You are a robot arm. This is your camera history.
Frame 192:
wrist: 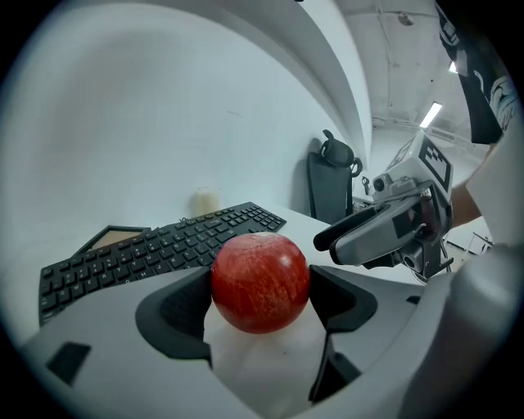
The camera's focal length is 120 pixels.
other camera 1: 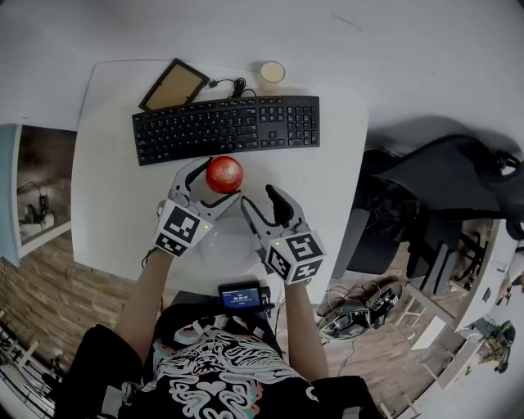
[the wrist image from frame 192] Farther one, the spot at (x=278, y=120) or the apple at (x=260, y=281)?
The spot at (x=278, y=120) is further.
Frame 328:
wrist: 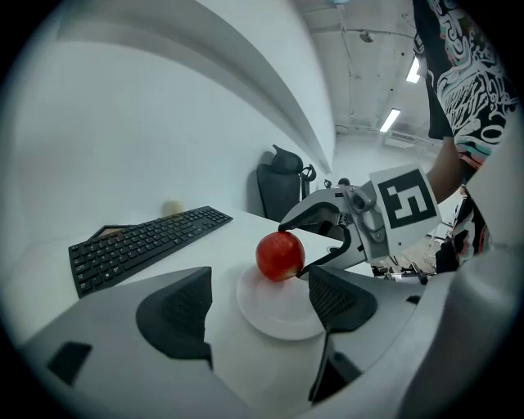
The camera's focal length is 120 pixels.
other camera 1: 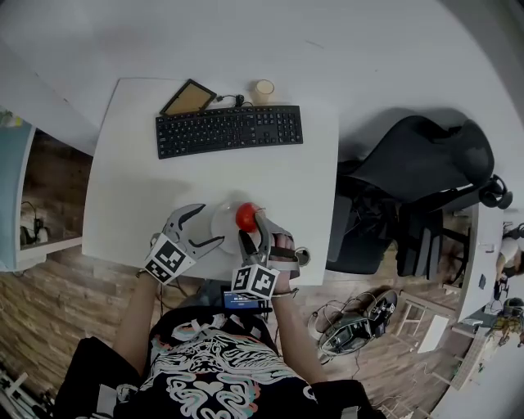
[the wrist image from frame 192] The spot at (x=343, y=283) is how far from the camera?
The spot at (x=343, y=283) sits about 62 mm away.
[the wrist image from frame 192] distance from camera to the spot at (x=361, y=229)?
The camera is 85 mm from the spot at (x=361, y=229).
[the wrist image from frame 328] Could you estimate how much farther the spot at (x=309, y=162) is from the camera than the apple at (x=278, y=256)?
The spot at (x=309, y=162) sits 1636 mm further back.
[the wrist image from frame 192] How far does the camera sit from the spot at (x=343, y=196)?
796 mm.
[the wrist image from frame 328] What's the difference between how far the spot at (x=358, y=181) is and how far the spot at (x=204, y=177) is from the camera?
By about 3017 mm.
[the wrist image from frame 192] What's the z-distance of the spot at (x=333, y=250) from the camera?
I'd estimate 94 mm.
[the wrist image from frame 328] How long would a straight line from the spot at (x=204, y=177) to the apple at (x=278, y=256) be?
That's roughly 461 mm.
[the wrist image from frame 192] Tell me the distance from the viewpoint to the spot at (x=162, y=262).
115 mm from the camera.
